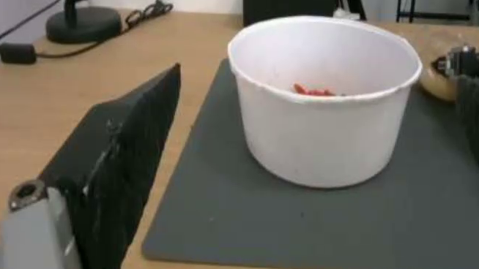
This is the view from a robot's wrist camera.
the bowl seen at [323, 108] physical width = 18 cm
